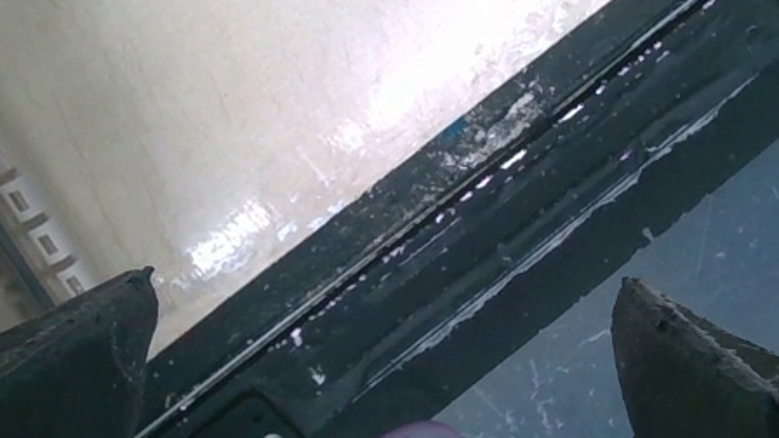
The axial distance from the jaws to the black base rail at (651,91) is 27 centimetres.
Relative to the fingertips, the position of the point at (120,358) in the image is lower.
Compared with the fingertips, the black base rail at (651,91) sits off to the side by 15 centimetres to the right.
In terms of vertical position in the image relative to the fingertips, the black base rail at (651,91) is further up.
